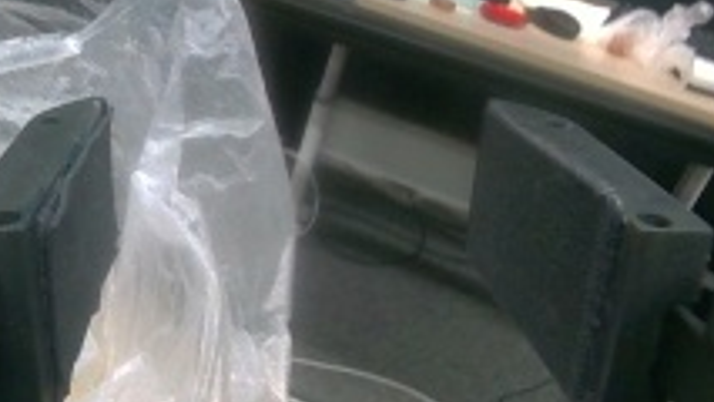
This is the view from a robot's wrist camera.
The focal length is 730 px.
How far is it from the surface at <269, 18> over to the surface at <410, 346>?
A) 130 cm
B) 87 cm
B) 87 cm
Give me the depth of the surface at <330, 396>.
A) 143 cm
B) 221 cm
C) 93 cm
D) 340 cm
A) 143 cm
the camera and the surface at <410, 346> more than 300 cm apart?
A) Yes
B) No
B) No
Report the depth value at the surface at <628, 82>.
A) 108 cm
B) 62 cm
A) 108 cm
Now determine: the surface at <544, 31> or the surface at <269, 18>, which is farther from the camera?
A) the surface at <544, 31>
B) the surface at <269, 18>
A) the surface at <544, 31>
